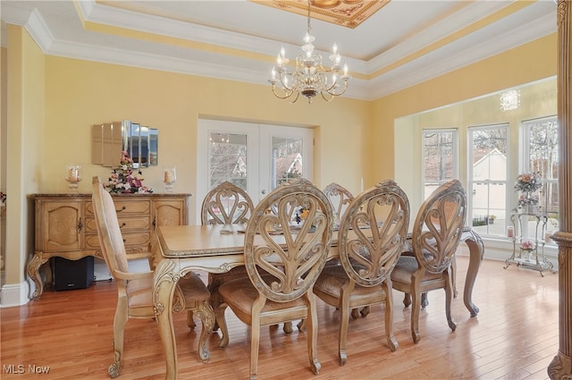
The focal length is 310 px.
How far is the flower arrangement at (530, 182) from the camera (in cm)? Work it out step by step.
Edges: (515, 183), (542, 183)
Real size ~ 37.4 cm
Apparent size = 542 - 515 = 27 px
Depth = focal length * real size / apparent size = 310 * 37.4 / 27 = 429.4 cm
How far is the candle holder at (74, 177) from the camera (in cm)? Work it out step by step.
Edges: (77, 165), (71, 193)
Real size ~ 30.7 cm
Apparent size = sqrt((77 - 71)**2 + (193 - 165)**2) = 29 px
Depth = focal length * real size / apparent size = 310 * 30.7 / 29 = 328.2 cm
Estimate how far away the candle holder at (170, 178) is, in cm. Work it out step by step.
Edges: (169, 167), (169, 192)
Real size ~ 30.5 cm
Apparent size = 192 - 167 = 25 px
Depth = focal length * real size / apparent size = 310 * 30.5 / 25 = 378.2 cm
